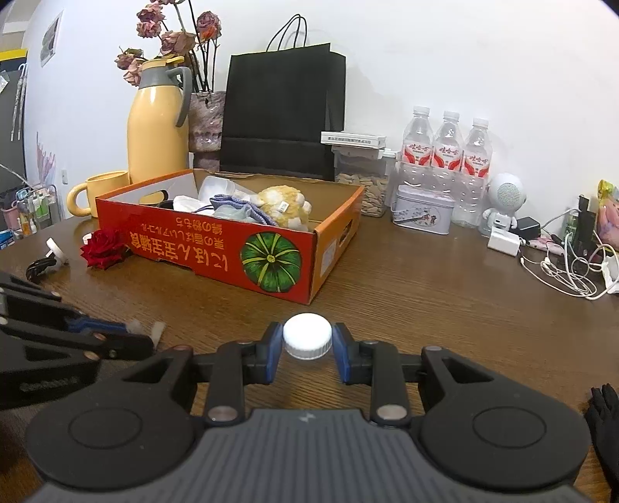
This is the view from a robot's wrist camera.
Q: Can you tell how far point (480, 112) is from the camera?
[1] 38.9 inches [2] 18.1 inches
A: 2
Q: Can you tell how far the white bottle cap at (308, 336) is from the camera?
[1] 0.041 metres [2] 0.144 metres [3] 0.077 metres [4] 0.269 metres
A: 2
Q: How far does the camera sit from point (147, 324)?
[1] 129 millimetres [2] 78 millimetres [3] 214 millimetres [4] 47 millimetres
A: 3
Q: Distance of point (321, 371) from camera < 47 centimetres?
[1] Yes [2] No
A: 1
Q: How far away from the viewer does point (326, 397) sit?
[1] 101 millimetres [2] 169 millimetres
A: 2
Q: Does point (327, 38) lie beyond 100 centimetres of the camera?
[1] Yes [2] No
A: 2
